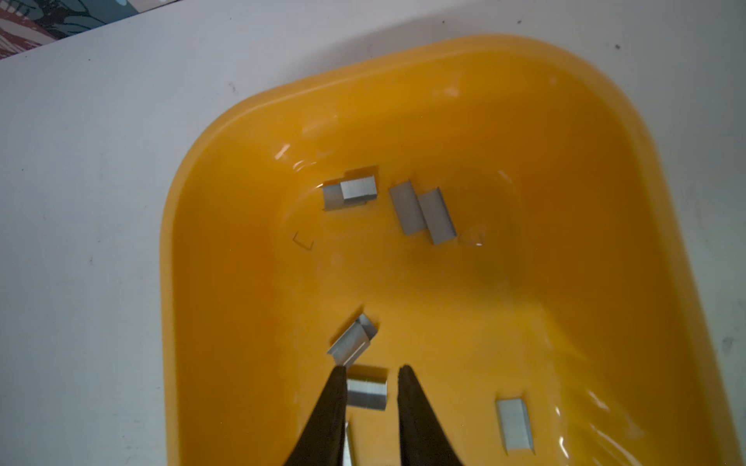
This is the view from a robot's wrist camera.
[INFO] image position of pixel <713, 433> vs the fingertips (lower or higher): lower
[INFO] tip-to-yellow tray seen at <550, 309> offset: right: 3 inches, up: 0 inches and forward: 1 inch
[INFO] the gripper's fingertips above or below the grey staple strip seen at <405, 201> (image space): below
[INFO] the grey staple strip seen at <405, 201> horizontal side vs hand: right
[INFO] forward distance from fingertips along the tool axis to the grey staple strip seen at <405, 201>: 3 inches
